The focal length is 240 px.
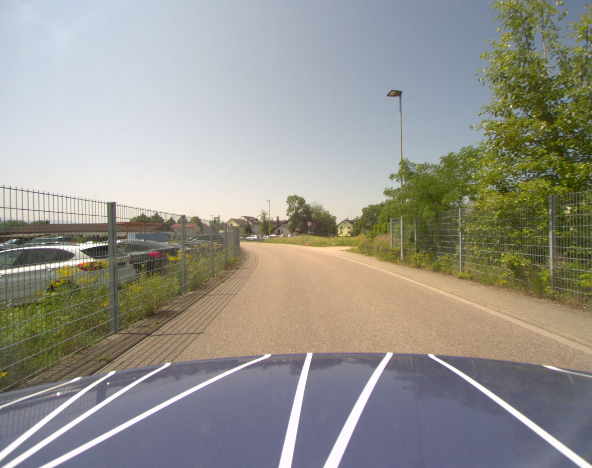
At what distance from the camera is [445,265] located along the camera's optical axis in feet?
26.1

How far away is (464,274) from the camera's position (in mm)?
6817

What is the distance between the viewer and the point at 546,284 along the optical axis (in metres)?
4.35

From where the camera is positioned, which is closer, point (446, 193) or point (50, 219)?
point (50, 219)

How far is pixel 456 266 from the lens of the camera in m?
7.28

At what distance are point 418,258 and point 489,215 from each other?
3.45 meters

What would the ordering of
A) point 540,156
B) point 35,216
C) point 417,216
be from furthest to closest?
point 417,216, point 540,156, point 35,216

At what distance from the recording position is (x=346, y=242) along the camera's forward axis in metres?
25.6

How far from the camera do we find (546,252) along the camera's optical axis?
186 inches

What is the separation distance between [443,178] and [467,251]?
2.71 metres

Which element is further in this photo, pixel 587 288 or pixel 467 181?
pixel 467 181

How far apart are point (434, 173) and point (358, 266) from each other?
16.8 ft

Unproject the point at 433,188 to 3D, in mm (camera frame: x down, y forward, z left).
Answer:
(-1696, 8590, -5180)

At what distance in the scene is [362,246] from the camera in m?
15.6

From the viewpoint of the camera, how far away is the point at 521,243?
502 cm

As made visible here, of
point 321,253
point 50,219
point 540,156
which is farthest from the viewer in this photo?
point 321,253

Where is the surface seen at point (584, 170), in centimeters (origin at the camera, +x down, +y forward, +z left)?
(-139, 482, -635)

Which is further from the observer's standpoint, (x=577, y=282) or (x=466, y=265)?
(x=466, y=265)

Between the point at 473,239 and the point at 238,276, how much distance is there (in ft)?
27.7

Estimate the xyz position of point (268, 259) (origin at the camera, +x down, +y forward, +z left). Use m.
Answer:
(1.72, 15.72, 1.78)

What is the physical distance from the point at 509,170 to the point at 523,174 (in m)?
0.86

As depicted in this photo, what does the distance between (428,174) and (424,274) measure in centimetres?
360

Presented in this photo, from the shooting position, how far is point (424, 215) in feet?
27.9
